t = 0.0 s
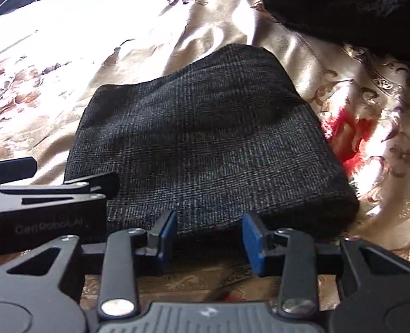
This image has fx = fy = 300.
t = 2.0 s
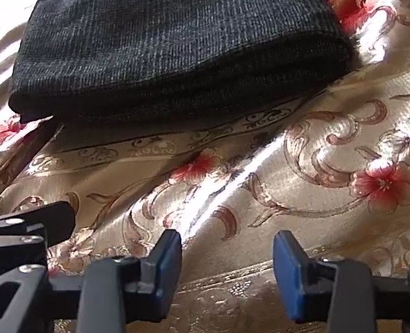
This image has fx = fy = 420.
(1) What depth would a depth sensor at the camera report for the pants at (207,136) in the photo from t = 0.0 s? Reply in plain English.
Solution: Approximately 0.251 meters.
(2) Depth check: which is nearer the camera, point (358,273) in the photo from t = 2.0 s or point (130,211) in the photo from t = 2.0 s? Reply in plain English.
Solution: Point (358,273) in the photo from t = 2.0 s is closer to the camera.
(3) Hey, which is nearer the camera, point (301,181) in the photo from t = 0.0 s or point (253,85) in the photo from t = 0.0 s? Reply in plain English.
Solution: Point (301,181) in the photo from t = 0.0 s is nearer.
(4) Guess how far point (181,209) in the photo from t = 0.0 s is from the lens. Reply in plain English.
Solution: 0.205 meters or so.
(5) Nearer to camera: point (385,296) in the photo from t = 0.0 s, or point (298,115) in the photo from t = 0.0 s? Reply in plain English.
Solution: It looks like point (385,296) in the photo from t = 0.0 s is nearer.
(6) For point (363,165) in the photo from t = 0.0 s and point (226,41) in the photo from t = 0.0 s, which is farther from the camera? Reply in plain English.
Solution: It's point (226,41) in the photo from t = 0.0 s.
